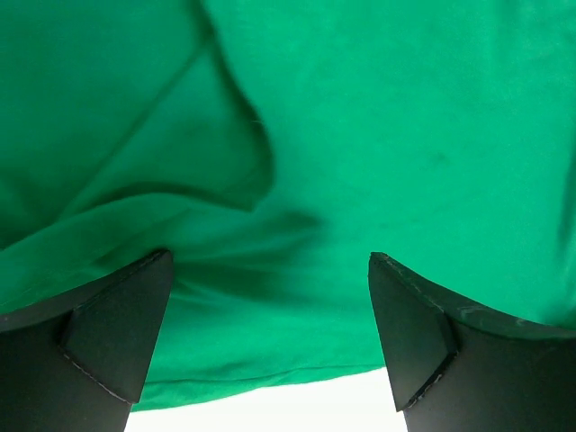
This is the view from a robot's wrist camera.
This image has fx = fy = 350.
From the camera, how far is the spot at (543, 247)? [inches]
11.2 in.
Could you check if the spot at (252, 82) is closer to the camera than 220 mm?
Yes.
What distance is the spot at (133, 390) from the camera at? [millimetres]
113 mm.
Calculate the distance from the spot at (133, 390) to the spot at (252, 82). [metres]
0.111 m.
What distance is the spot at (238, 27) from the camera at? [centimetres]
11.4 cm.
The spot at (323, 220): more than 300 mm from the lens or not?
No.
